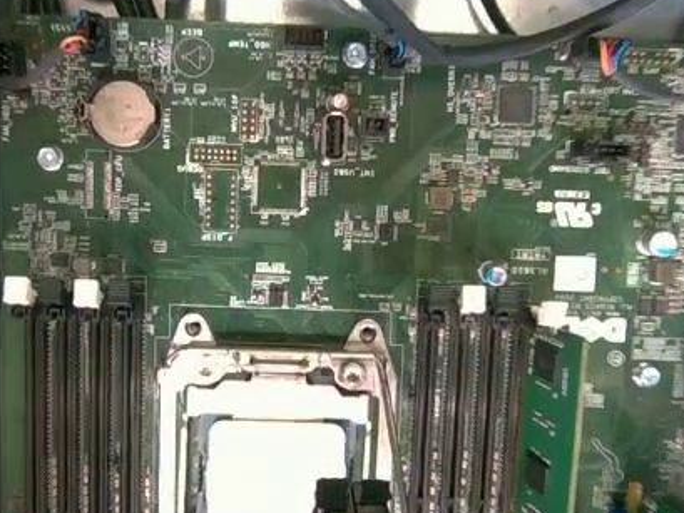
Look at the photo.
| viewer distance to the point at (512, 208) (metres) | 0.214 |
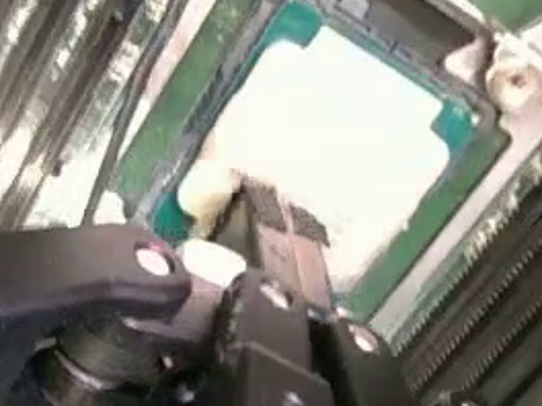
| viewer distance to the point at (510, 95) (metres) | 0.161 |
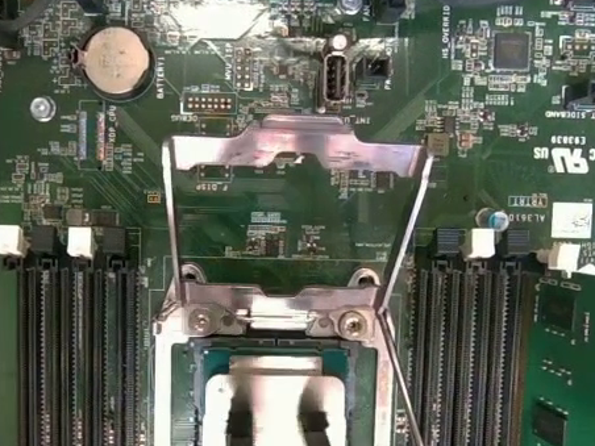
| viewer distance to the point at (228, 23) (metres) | 0.161 |
